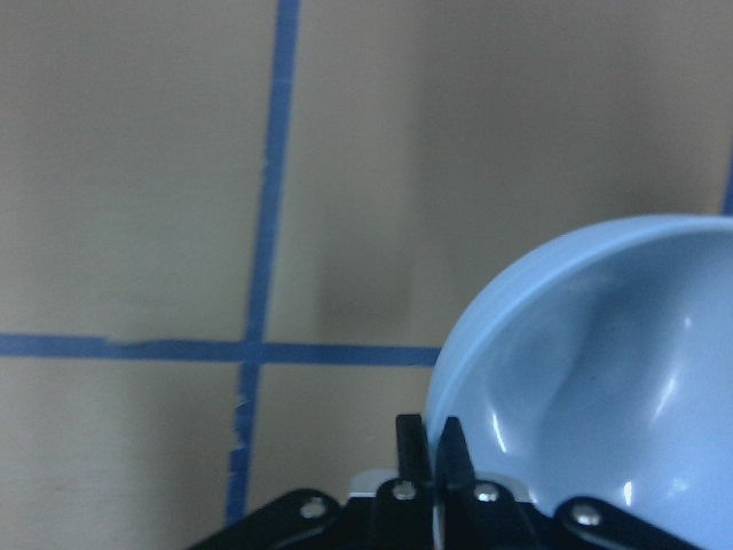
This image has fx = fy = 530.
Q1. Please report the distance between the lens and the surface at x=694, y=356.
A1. Depth: 19.2cm.

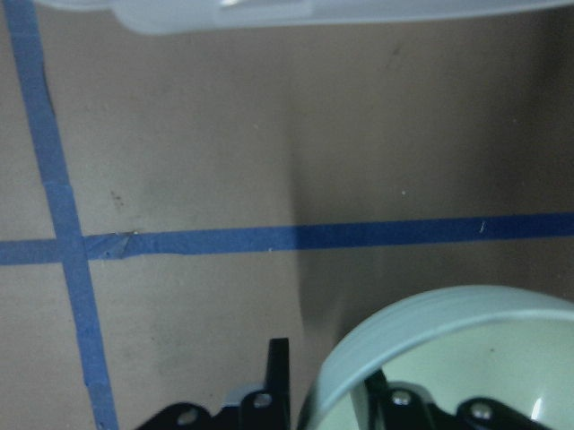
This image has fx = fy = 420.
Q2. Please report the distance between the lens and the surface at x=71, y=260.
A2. Depth: 16.3cm.

